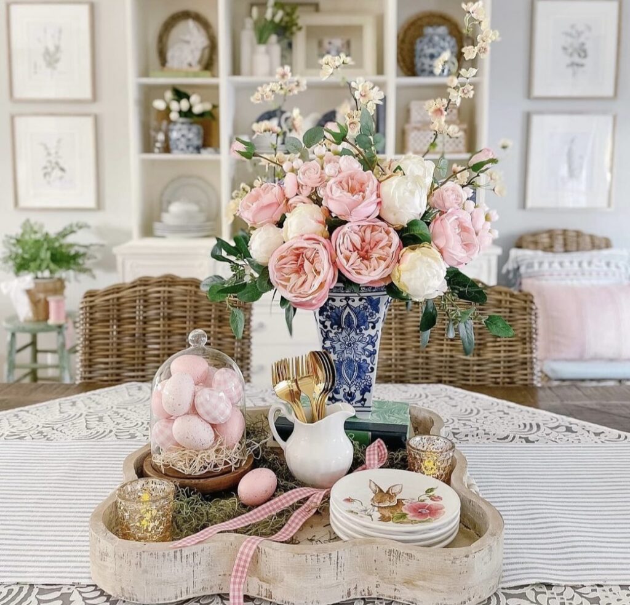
Am I right that the blue and white porcelain vase at pixel (352, 340) is wider than 0.15 feet?
=> Yes.
Work out how far the blue and white porcelain vase at pixel (352, 340) is from the camera's viewpoint. No need to be exact.
=> I'd say 7 feet.
Determine whether the blue and white porcelain vase at pixel (352, 340) or the glass cloche at pixel (199, 413) is larger by longest dimension.
=> Going with the glass cloche.
